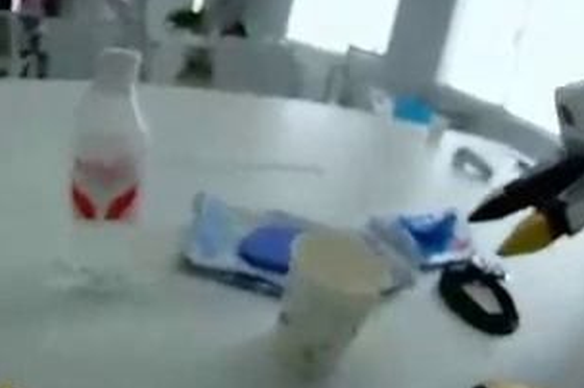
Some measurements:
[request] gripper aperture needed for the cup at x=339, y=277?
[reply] The cup at x=339, y=277: about 5.4cm.
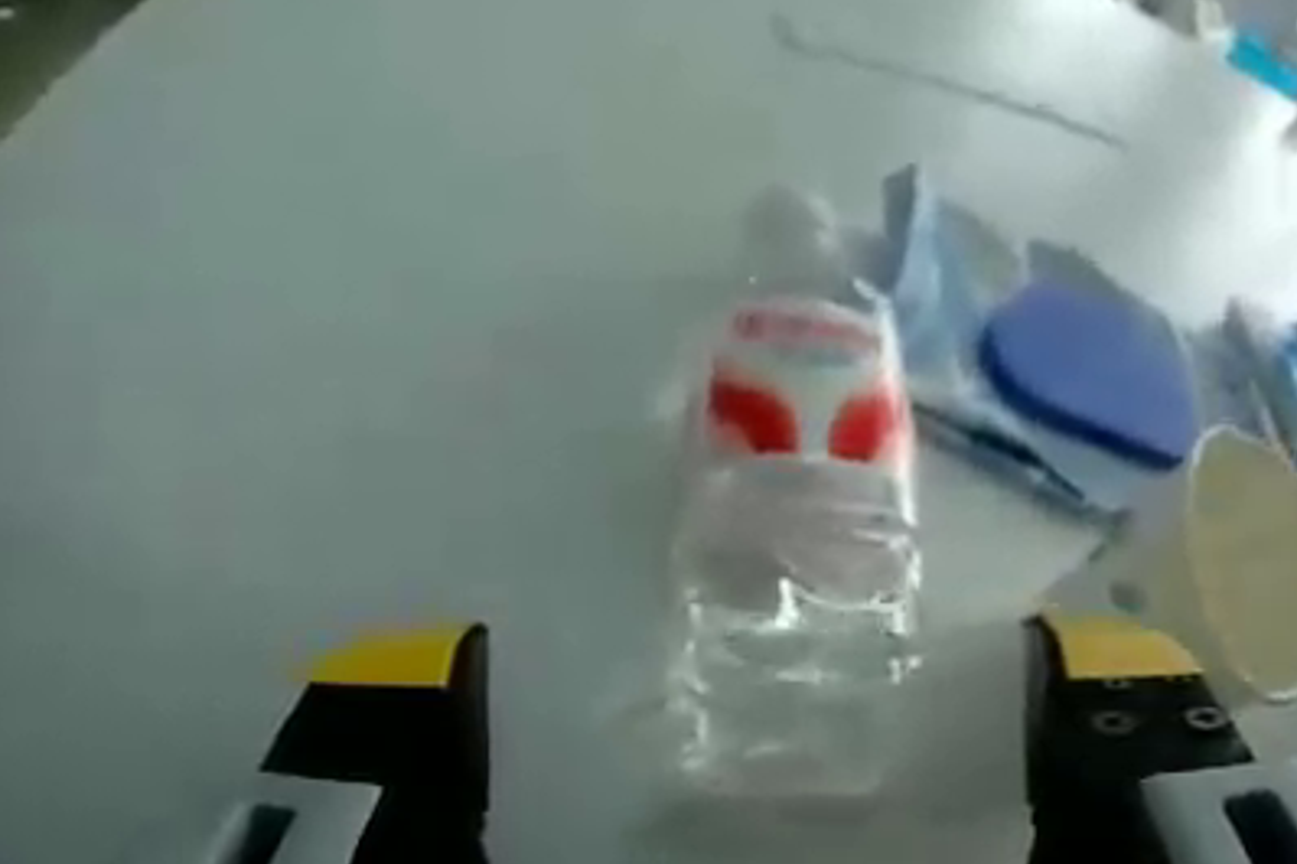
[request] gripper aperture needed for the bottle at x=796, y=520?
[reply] The bottle at x=796, y=520: about 4.7cm.
